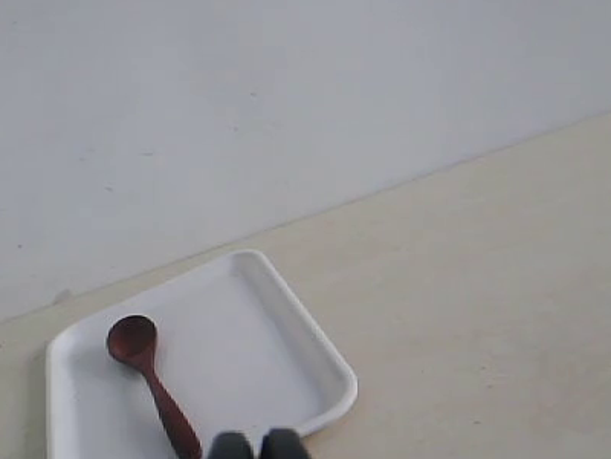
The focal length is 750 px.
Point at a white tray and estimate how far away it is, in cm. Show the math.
Pixel: (248, 361)
Edge pixels: (49, 447), (313, 320)
Size in the image = √((313 − 49)² + (447 − 320)²) = 293 px
True size ≈ 19.5 cm
Distance = focal length × true size ÷ size in the image = 750 × 19.5 ÷ 293 = 49.9 cm
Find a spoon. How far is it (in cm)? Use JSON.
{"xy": [132, 338], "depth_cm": 57.2}
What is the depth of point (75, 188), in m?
0.659
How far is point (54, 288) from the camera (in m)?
0.707
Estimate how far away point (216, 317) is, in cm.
58.7
